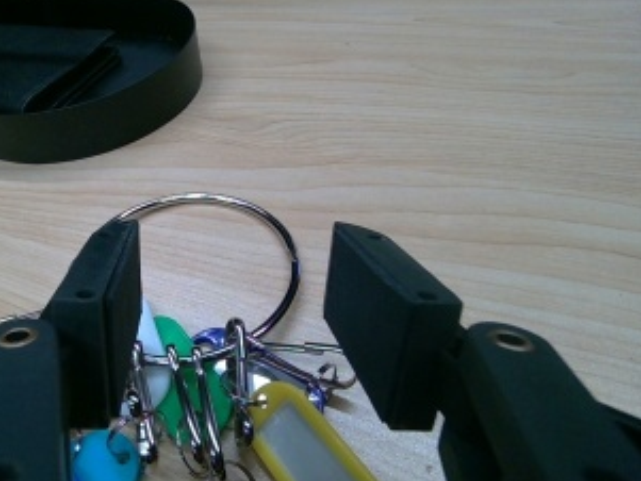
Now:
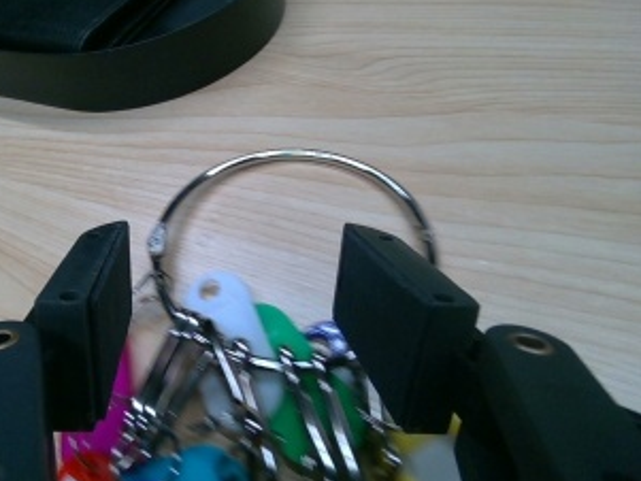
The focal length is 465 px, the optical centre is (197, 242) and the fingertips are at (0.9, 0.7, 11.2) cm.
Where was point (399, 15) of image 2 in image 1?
[291, 88]
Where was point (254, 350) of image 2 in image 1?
[148, 349]
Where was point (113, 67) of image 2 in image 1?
[53, 125]
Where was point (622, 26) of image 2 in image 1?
[452, 101]
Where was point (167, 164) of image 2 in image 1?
[92, 207]
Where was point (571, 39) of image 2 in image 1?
[416, 109]
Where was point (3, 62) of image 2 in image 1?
out of view
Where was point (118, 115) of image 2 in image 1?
[54, 167]
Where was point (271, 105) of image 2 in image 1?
[183, 158]
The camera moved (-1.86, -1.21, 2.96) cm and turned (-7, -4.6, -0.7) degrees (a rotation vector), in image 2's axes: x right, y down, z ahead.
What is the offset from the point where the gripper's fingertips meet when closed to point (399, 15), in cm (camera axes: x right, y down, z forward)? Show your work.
Match in image 1: (291, 88)
Lens distortion: small
Without the rotation = (291, 88) rotated by (7, 4.6, 0.7) degrees = (339, 19)
Parallax in x = 339 - 399 = -60 px
Pixels from centre = 339 - 197 = 142 px
Depth = (focal length * move right - pixels from centre * move ahead) / parallax = (465 * (-1.86) - 142 * 2.96) / (-60) = (-864.9 - 420.32) / (-60) = -1285.22 / (-60) = 21.4 cm
Right of the camera ≈ 9.4 cm
Down from the camera ≈ -10.5 cm
From the fingertips = (right, down, depth) - fingertips = (9.4, -10.5, 21.4) - (0.9, 0.7, 11.2) = (8.5, -11.2, 10.2) cm
Would closing now pinch that exact spot? no
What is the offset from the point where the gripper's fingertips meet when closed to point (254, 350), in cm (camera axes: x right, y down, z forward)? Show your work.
Match in image 1: (148, 349)
Lens distortion: small
Without the rotation = (148, 349) rotated by (7, 4.6, 0.7) degrees = (185, 290)
Parallax in x = 185 - 254 = -69 px
Pixels from centre = 185 - 197 = -12 px
Depth = (focal length * move right - pixels from centre * move ahead) / parallax = (465 * (-1.86) - (-12) * 2.96) / (-69) = (-864.9 - (-35.52)) / (-69) = -829.38 / (-69) = 12.0 cm
Right of the camera = (x - centre x) * depth / focal length = (254 - 197) * 12.0 / 465 = 1.5 cm
Down from the camera = (y - centre y) * depth / focal length = (350 - 242) * 12.0 / 465 = 2.8 cm
From the fingertips = (right, down, depth) - fingertips = (1.5, 2.8, 12.0) - (0.9, 0.7, 11.2) = (0.6, 2.1, 0.8) cm
Would closing now pinch that exact spot? no
